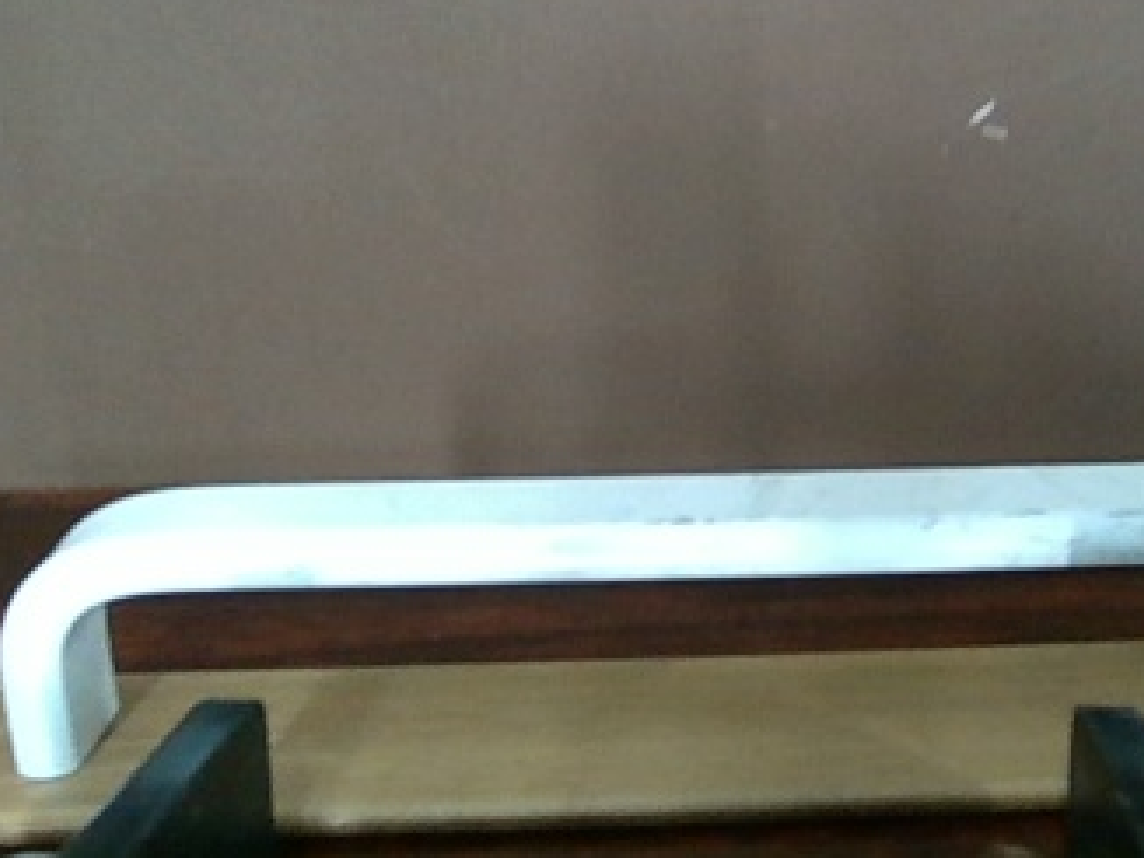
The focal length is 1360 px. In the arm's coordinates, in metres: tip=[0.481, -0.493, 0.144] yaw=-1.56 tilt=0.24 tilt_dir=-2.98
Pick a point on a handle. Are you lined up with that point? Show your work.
Handle: at (708, 530)
Where the gripper would land: (667, 783)
Offset right in the picture ≈ 0.006 m
Offset up in the picture ≈ 0.028 m
Picture right, in the arm's axes = (cos(yaw), sin(yaw)) = (cos(-1.56), sin(-1.56)) = (0.011, -1.000)
Picture up, in the arm's axes = (-sin(yaw), cos(yaw)) = (1.000, 0.011)
Move = offset right × picture right + offset up × picture up = 0.006 × (0.011, -1.000) + 0.028 × (1.000, 0.011) = (0.028, -0.006) m
New position = tip + move = (0.481, -0.493) + (0.028, -0.006) = (0.509, -0.499) m
Length of the move = √(0.028² + (-0.006)²) = 0.029 m
Lined up (within 0.02 m)? 0.029 ≥ 0.02, so no
